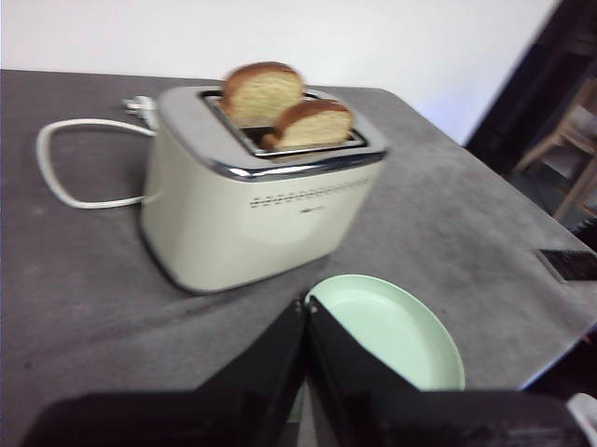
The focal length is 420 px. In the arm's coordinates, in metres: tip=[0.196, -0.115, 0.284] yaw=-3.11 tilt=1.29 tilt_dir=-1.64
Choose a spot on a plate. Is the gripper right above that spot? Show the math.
Plate: pixel (392, 330)
Spot straight below the gripper: below the image
Offset right in the image: about 0.200 m
Offset up in the image: about 0.243 m
Image right, in the arm's axes = (cos(yaw), sin(yaw)) = (cos(-3.11), sin(-3.11)) = (-1.000, -0.032)
Image up, in the arm's axes = (-sin(yaw), cos(yaw)) = (0.032, -1.000)
Move = offset right * image right + offset up * image up = 0.200 * (-1.000, -0.032) + 0.243 * (0.032, -1.000) = (-0.192, -0.249) m
Target = tip + move = (0.196, -0.115) + (-0.192, -0.249) = (0.004, -0.364) m
Distance to move = sqrt((-0.192)^2 + (-0.249)^2) = 0.314 m
Lined up (within 0.02 m)? 0.314 >= 0.02, so no
